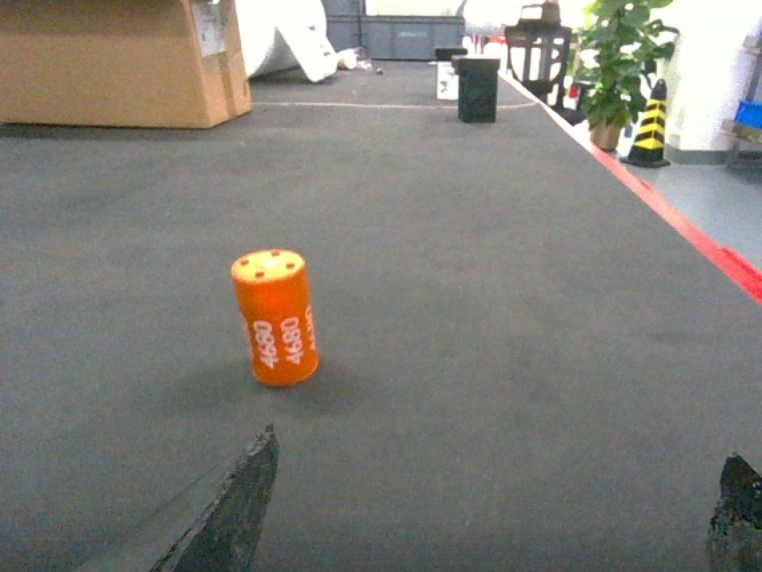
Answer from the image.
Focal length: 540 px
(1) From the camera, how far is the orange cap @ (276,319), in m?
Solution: around 0.333 meters
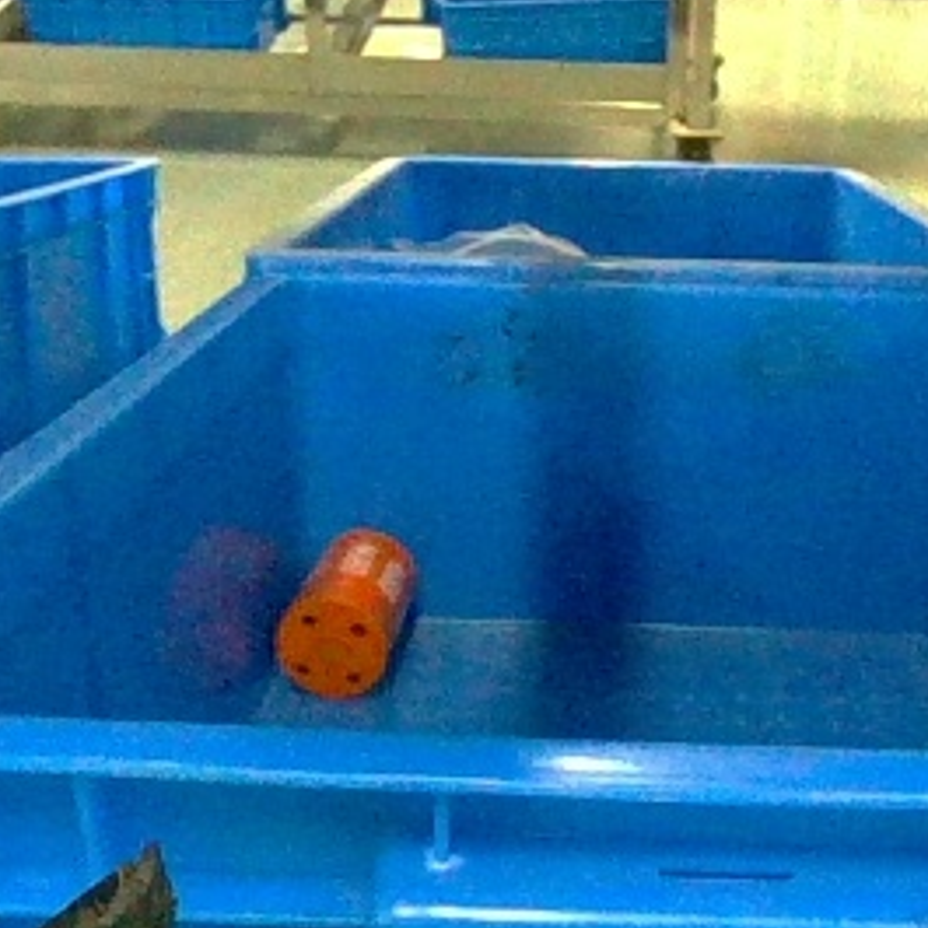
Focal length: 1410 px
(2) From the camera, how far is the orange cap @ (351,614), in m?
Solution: around 0.550 meters
